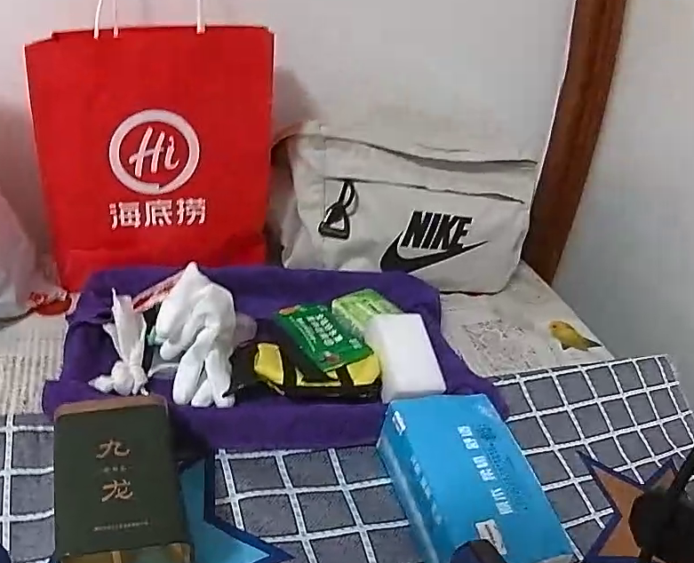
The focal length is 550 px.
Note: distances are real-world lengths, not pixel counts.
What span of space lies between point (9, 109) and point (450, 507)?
1.957 feet

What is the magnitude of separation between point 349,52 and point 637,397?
0.52 m

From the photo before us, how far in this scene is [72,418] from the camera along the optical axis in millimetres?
315

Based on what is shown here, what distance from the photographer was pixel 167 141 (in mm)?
483

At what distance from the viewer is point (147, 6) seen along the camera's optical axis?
20.84 inches

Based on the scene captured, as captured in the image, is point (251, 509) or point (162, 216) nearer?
point (251, 509)

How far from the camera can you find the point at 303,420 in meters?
0.40

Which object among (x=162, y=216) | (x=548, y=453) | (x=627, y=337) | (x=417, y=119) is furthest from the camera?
(x=627, y=337)

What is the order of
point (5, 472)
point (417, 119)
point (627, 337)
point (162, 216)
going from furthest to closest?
point (627, 337), point (417, 119), point (162, 216), point (5, 472)

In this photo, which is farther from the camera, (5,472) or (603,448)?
(603,448)

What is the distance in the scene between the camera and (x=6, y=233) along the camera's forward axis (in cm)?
45.5

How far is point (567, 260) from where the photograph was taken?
881mm

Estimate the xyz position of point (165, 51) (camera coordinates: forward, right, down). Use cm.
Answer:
(44.2, -14.9, -21.4)

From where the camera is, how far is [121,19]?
525 millimetres

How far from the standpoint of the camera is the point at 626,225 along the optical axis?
756 millimetres

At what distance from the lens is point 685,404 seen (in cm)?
55.1

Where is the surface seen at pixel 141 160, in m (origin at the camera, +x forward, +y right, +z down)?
(0.485, -0.187, -0.121)

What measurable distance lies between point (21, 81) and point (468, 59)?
56.8 cm

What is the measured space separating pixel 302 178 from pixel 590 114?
1.627 ft

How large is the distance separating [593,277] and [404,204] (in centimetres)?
41.5

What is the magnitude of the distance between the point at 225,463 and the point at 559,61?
75.5cm

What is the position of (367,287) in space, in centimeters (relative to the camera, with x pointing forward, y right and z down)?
(58.7, 2.2, 0.6)

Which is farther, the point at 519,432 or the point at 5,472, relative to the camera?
the point at 519,432
